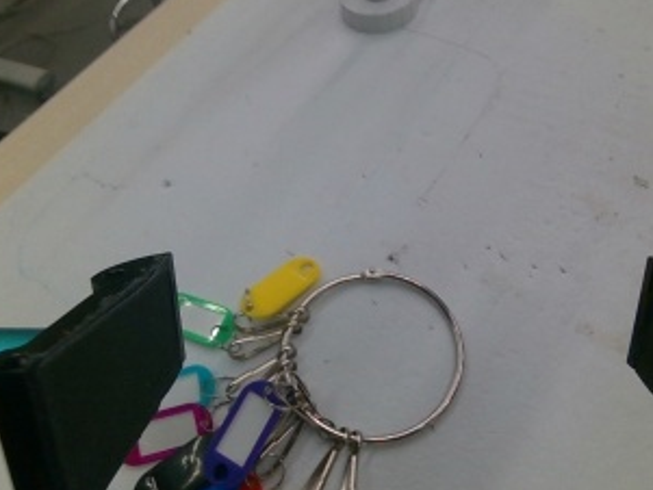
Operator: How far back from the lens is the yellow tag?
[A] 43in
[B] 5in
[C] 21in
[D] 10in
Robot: D
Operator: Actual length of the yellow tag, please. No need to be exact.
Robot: 2in
